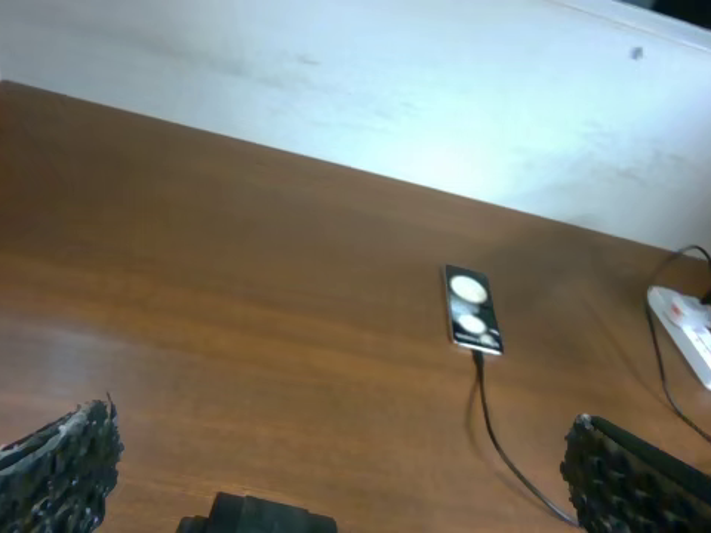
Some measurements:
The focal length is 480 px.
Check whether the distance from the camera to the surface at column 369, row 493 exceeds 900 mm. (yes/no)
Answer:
no
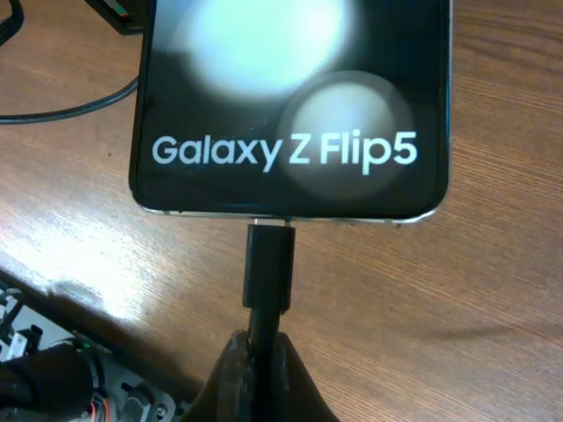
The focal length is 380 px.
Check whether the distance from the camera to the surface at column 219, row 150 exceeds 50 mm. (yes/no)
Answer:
yes
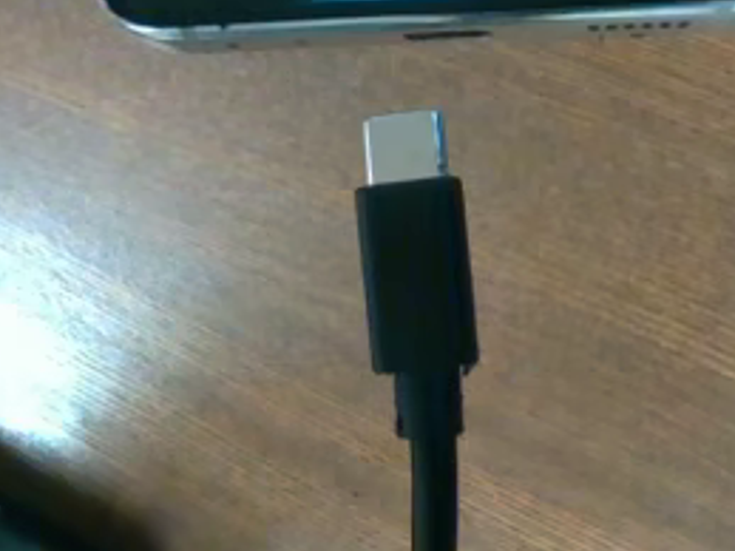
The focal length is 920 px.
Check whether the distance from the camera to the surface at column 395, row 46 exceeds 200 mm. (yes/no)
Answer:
yes
